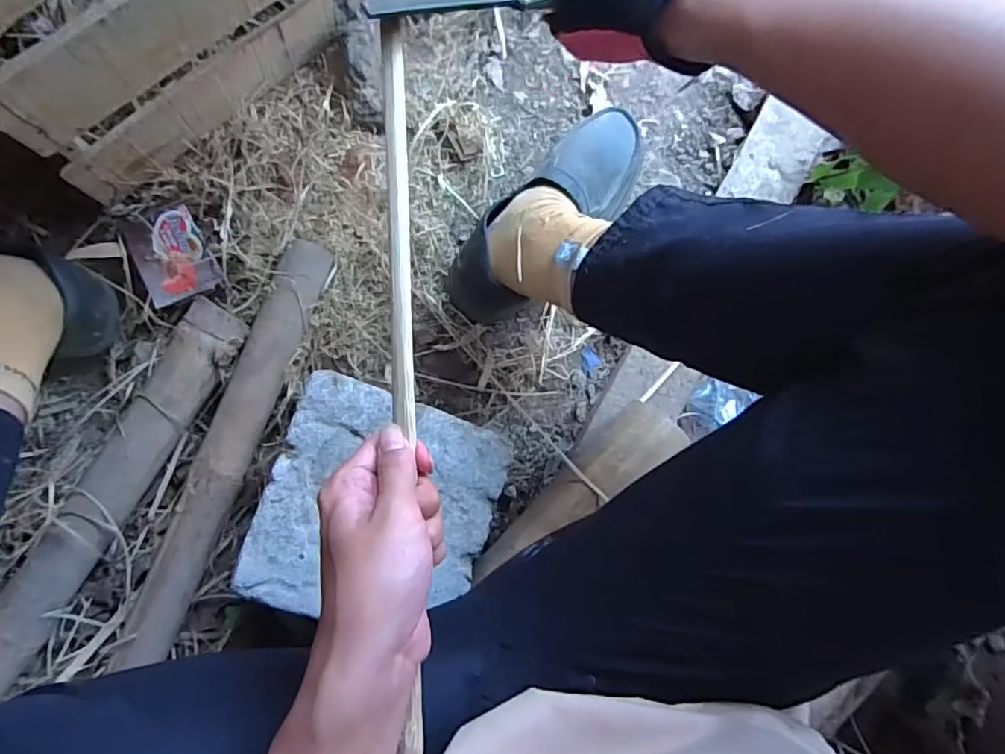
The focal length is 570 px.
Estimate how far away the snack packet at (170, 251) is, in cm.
53.4
